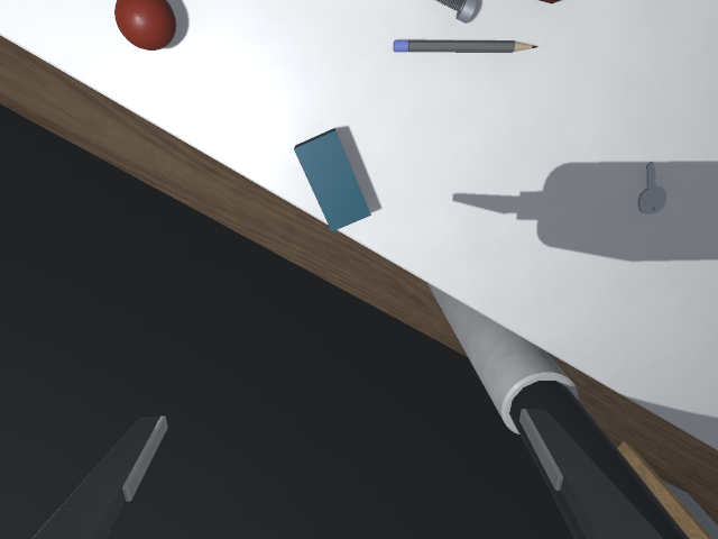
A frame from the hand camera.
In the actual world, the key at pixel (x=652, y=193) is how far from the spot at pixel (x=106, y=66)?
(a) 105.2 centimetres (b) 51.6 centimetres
b

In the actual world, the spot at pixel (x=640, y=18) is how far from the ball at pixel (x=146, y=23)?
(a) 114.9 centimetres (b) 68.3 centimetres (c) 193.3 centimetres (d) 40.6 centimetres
d

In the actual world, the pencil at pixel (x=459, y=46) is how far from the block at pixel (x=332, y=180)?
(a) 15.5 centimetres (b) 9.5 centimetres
a

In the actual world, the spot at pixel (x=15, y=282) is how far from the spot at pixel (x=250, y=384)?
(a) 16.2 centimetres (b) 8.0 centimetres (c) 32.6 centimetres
c

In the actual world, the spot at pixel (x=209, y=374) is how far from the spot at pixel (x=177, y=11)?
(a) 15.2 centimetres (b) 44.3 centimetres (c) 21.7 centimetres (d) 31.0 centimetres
b

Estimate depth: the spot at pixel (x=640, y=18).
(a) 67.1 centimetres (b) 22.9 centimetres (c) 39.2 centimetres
c

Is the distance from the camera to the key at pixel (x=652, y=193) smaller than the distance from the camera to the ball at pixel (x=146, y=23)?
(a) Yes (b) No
b

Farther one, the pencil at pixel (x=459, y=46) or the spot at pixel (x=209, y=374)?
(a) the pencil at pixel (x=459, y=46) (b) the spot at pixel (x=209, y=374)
b

